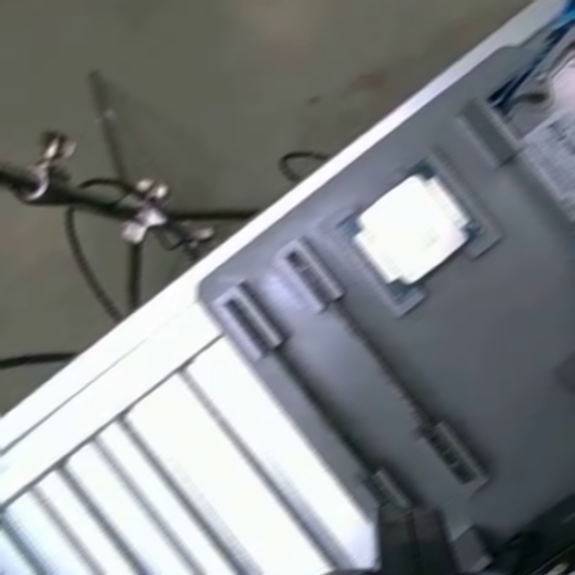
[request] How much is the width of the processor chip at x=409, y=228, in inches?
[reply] 1.9 inches
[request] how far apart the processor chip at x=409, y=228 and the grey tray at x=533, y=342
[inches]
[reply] 3.3 inches
